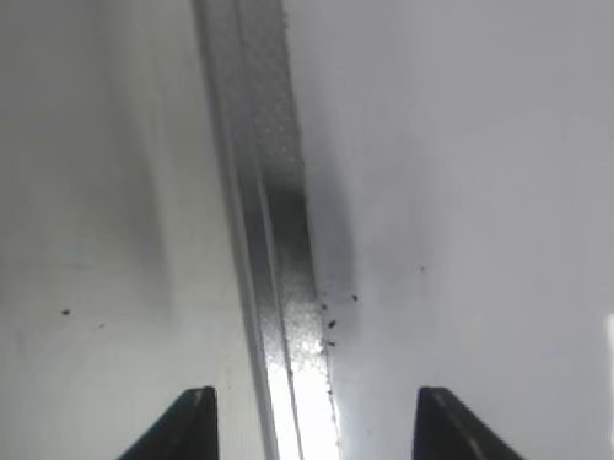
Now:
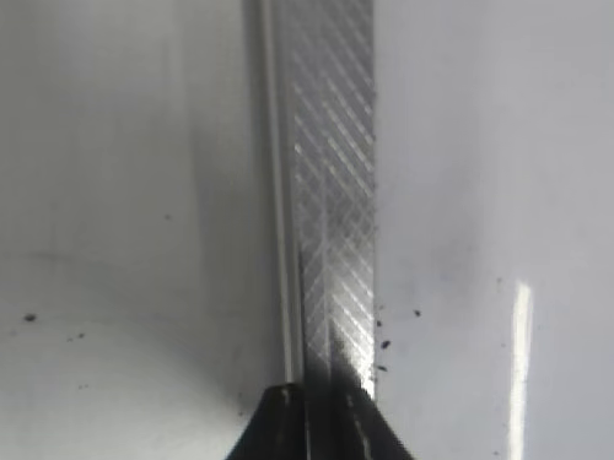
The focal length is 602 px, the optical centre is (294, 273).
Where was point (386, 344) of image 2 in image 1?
[332, 323]
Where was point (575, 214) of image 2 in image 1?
[478, 213]
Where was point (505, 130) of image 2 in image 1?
[407, 152]
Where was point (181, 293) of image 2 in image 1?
[171, 289]
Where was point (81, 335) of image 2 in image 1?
[101, 323]
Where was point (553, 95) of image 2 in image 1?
[443, 123]
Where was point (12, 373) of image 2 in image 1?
[54, 352]
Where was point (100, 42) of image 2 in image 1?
[102, 115]
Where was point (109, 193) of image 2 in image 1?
[114, 218]
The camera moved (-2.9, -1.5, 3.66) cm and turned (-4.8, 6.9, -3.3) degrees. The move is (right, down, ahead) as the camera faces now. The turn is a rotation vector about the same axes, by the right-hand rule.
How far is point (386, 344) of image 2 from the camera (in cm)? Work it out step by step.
Match in image 1: (332, 323)
Lens distortion: small
Without the rotation = (332, 323) rotated by (4.8, -6.9, 3.3) degrees = (258, 272)
Parallax in x = 258 - 386 = -128 px
Pixels from centre = 258 - 294 = -36 px
Depth = (focal length * move right - pixels from centre * move ahead) / parallax = (602 * (-2.9) - (-36) * 3.66) / (-128) = (-1745.8 - (-131.76)) / (-128) = -1614.04 / (-128) = 12.6 cm
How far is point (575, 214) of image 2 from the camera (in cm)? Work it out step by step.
Match in image 1: (478, 213)
Lens distortion: small
Without the rotation = (478, 213) rotated by (4.8, -6.9, 3.3) degrees = (407, 173)
Parallax in x = 407 - 575 = -168 px
Pixels from centre = 407 - 294 = 113 px
Depth = (focal length * move right - pixels from centre * move ahead) / parallax = (602 * (-2.9) - 113 * 3.66) / (-168) = (-1745.8 - 413.58) / (-168) = -2159.38 / (-168) = 12.9 cm
